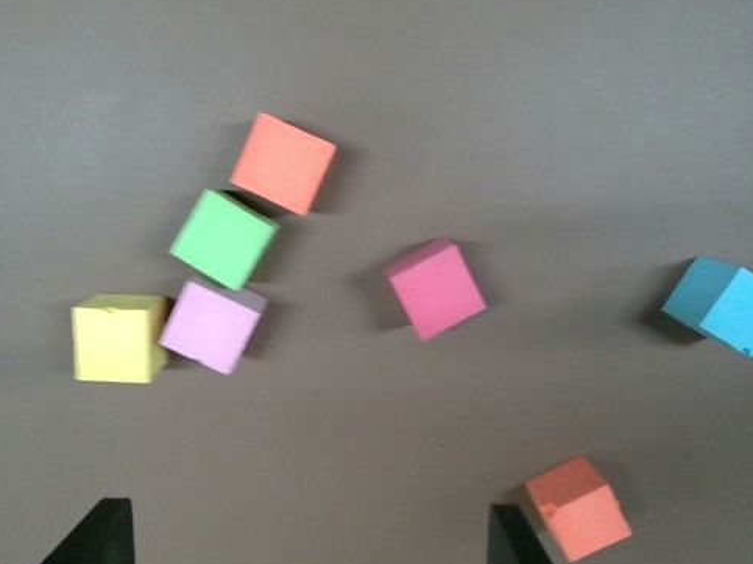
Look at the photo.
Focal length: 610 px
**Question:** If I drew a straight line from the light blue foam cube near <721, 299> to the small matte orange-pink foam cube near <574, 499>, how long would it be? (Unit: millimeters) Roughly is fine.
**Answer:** Roughly 214 millimetres

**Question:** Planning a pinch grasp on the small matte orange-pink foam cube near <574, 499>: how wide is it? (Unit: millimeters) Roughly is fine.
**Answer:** Roughly 66 millimetres

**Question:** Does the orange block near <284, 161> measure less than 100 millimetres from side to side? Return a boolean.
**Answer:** True

